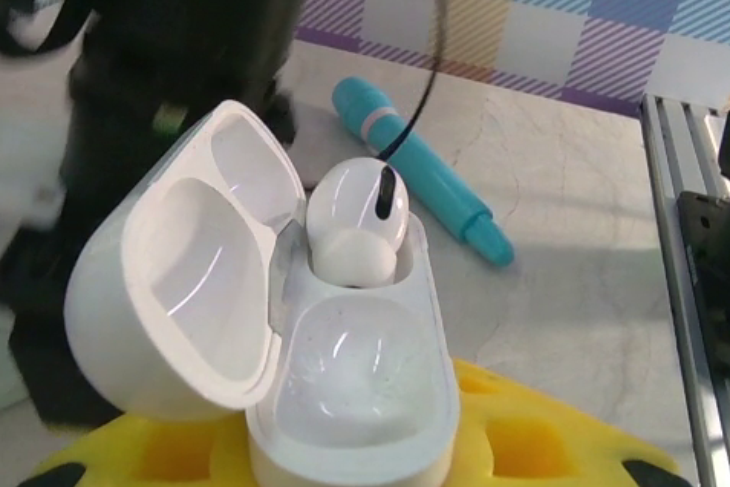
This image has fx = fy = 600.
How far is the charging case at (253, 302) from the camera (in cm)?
5.7
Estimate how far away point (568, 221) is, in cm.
48.0
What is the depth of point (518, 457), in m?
0.069
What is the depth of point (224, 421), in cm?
6.8
